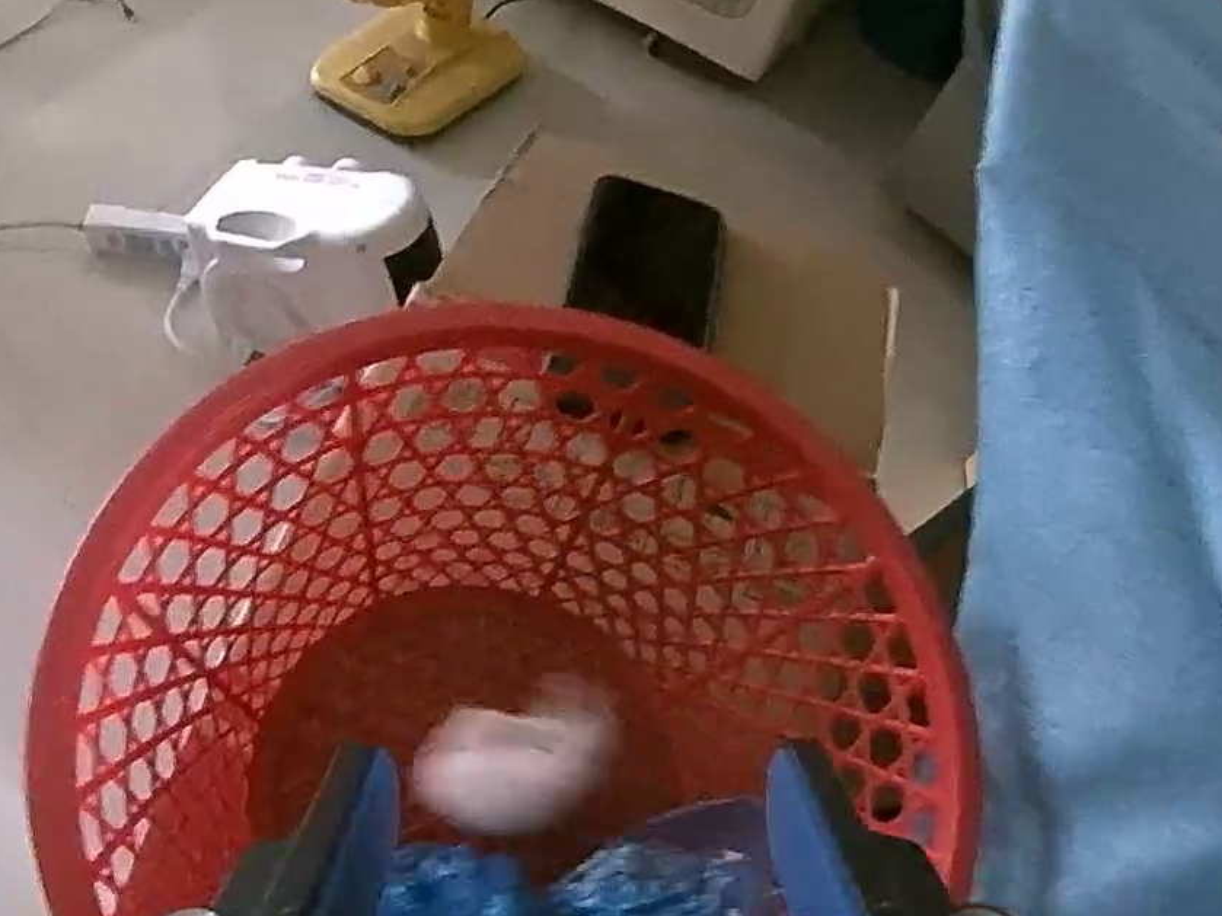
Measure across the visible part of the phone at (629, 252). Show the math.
True span ≈ 7.0 cm
Endpoints: (580, 237), (721, 280)
Span in pixels = √((721 - 580)² + (280 - 237)²) = 147 px
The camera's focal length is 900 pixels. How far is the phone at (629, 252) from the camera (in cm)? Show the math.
Distance from the camera = focal length · true span / span in pixels = 900 · 7.0 / 147 = 42.9 cm
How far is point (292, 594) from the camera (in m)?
0.276
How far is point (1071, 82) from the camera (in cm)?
27.3
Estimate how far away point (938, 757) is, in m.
0.220
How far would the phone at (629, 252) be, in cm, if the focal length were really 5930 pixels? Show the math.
Distance from the camera = focal length · true span / span in pixels = 5930 · 7.0 / 147 = 282.4 cm
